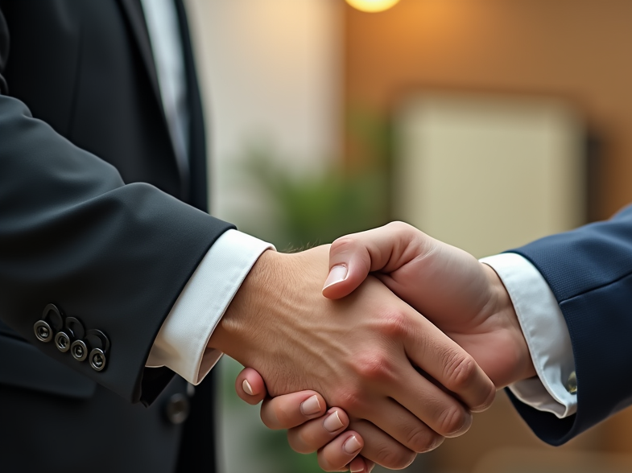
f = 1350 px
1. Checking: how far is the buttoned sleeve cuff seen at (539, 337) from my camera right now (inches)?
Around 29.5 inches.
